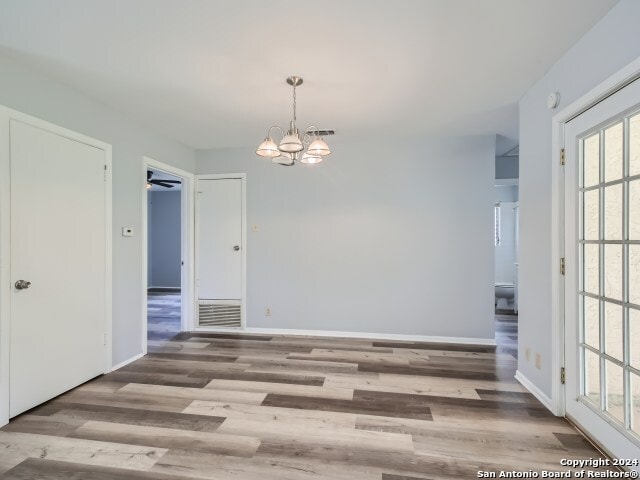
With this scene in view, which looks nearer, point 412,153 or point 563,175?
point 563,175

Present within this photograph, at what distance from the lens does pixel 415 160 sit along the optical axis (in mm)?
3938

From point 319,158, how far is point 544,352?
2.37m

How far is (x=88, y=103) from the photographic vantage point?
277 centimetres

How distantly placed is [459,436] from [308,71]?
2767 millimetres

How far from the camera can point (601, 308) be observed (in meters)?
1.88

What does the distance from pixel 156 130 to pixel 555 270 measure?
4.19m

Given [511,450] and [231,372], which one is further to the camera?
[231,372]

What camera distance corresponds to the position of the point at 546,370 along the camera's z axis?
239cm

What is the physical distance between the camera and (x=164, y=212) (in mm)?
8195

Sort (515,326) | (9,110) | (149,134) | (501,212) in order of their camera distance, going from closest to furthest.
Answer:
(9,110) → (149,134) → (515,326) → (501,212)

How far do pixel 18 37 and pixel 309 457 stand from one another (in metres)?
3.16

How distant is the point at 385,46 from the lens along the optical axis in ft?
6.69

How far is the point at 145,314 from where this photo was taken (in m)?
3.49

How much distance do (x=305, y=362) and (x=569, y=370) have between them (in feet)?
7.29

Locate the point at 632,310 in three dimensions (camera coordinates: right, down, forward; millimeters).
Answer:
(1675, 378, 1648)

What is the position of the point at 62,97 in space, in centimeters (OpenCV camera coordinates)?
(-212, -118, 254)

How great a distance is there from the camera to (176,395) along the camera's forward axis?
8.40ft

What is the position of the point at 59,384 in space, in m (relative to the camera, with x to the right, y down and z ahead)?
(-2.14, 1.19, 2.52)

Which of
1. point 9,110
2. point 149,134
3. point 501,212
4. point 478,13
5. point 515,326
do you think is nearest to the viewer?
point 478,13

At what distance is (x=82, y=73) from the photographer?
93.7 inches

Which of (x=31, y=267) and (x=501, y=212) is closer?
(x=31, y=267)

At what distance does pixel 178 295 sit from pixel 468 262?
251 inches
